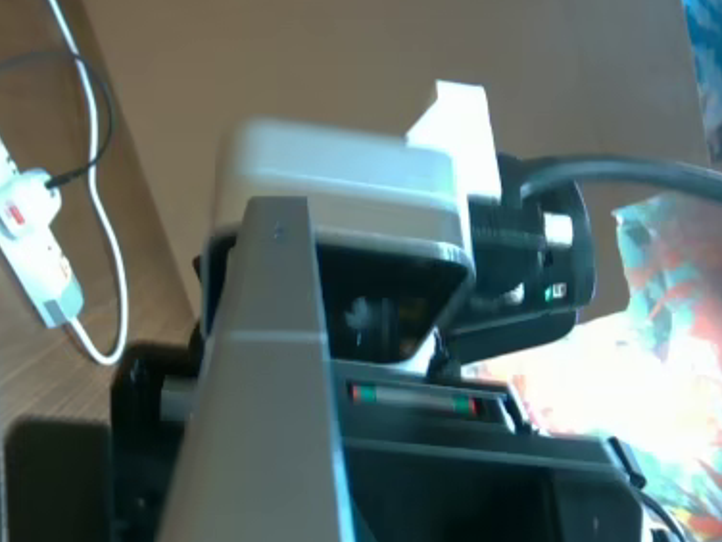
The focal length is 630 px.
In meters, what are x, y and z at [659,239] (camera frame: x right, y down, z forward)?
(1.105, -0.118, 2.493)

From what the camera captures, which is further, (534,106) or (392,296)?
(534,106)

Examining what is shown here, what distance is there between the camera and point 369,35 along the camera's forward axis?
883mm

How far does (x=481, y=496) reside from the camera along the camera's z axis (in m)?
0.144

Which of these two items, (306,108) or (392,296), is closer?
(392,296)

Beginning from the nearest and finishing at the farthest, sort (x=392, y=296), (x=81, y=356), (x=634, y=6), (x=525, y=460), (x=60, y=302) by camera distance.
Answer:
(x=392, y=296)
(x=525, y=460)
(x=60, y=302)
(x=81, y=356)
(x=634, y=6)

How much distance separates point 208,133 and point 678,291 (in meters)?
2.166

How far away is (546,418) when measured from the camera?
103.72 inches

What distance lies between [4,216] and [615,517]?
526mm

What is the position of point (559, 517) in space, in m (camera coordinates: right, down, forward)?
(0.040, 0.051, 0.134)

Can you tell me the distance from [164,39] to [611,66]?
2.066ft

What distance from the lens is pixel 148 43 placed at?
2.901 feet

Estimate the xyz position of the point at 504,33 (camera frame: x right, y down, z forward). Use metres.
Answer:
(0.193, -0.326, 0.889)

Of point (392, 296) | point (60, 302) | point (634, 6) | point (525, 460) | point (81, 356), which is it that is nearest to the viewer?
point (392, 296)

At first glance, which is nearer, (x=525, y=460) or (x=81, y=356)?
(x=525, y=460)

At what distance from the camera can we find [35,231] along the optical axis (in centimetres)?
52.2

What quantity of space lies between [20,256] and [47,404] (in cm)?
14.0

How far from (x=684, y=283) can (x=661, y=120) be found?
180.9 centimetres

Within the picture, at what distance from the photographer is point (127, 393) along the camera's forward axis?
0.144 meters

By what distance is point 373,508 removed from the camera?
142 millimetres

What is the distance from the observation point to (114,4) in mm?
870

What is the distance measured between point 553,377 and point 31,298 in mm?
2341

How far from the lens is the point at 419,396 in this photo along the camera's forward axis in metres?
0.152
